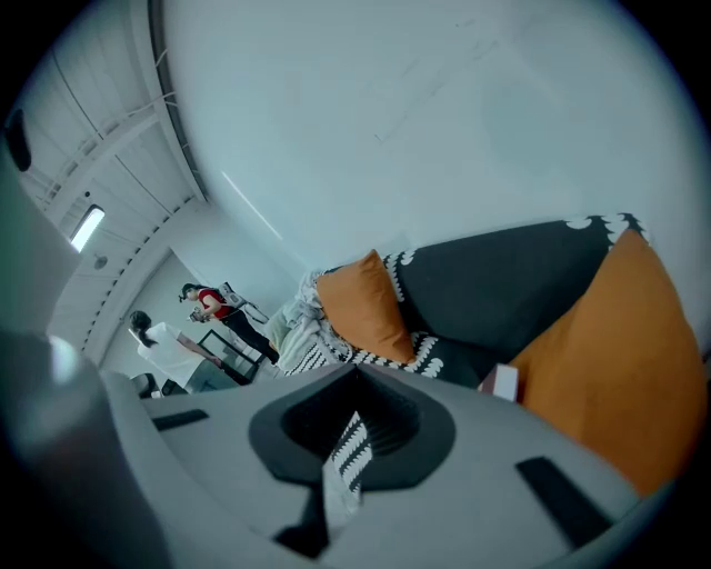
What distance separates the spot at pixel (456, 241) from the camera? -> 0.350 m
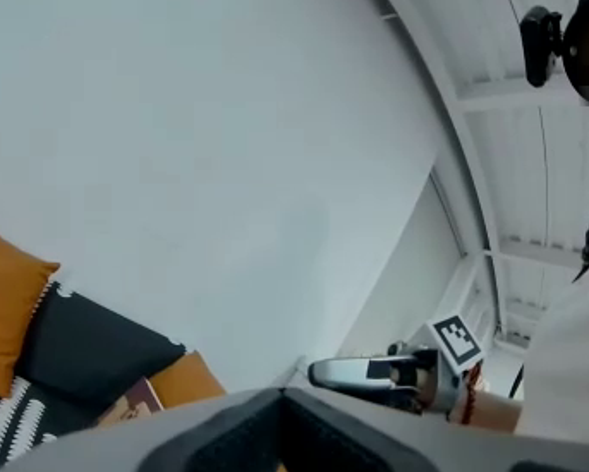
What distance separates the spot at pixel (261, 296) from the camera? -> 1.014 m
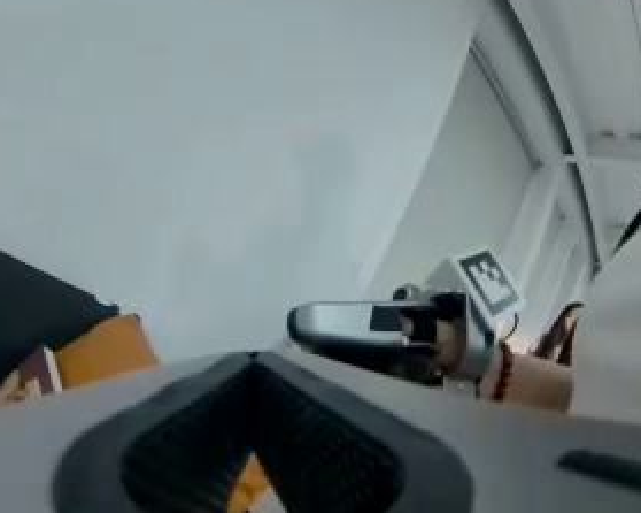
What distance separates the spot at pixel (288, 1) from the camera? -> 0.856 m
